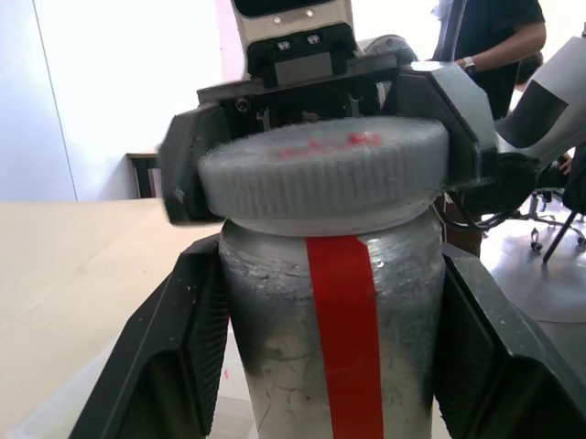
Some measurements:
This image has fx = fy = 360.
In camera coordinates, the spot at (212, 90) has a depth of 5 in.
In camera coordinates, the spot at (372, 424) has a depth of 3 in.
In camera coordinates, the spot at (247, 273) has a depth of 3 in.
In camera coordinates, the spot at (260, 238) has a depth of 3 in.
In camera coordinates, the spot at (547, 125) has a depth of 12 in.
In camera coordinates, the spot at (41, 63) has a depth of 33 in.
